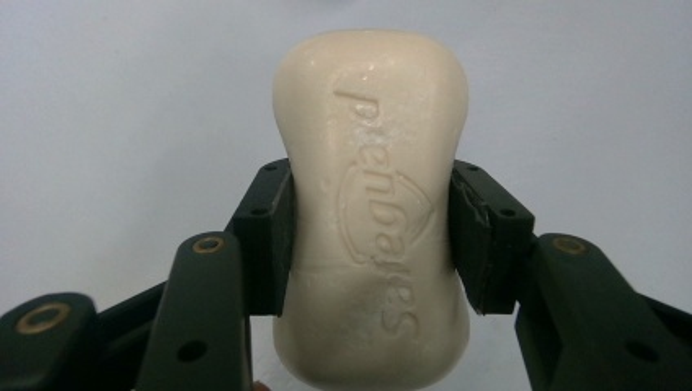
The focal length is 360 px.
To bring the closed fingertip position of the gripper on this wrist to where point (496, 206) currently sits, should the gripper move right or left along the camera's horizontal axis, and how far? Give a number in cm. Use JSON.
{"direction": "right", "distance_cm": 2.4}

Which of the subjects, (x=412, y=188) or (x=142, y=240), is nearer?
(x=412, y=188)

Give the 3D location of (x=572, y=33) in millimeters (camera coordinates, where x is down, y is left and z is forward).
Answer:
(-94, -131, 203)

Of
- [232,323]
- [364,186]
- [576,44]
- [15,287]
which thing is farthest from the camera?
[576,44]

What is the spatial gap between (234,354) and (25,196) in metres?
0.203

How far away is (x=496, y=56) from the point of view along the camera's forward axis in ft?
0.657

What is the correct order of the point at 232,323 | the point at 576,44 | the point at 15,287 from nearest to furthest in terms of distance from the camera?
1. the point at 232,323
2. the point at 15,287
3. the point at 576,44

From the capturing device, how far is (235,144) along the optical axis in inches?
7.47

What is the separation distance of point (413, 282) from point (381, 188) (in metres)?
0.025

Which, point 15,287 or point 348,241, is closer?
point 348,241

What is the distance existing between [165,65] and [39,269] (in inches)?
4.87

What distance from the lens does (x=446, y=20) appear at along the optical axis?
203mm

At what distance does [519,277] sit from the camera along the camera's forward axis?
0.258 feet

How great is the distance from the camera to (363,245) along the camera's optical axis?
87 mm

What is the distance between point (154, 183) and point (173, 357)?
160 millimetres

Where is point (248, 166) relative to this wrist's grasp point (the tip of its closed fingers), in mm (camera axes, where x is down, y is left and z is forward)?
(-17, 61, 76)

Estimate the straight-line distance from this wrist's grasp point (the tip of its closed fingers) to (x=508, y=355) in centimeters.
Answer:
12.2

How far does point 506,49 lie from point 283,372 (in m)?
0.211

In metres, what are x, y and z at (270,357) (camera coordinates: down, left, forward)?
(0.079, 0.037, 0.173)

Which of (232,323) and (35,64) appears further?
(35,64)

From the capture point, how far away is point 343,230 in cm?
8.8

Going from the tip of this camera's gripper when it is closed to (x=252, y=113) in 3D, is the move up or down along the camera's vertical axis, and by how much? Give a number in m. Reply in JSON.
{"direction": "up", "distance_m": 0.047}

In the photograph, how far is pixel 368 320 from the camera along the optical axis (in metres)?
0.087

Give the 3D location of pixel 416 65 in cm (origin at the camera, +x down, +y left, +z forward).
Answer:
(-3.2, -1.7, 8.7)

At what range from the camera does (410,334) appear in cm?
8.7

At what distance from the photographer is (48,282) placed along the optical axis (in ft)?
0.578

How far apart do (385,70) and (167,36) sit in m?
0.169
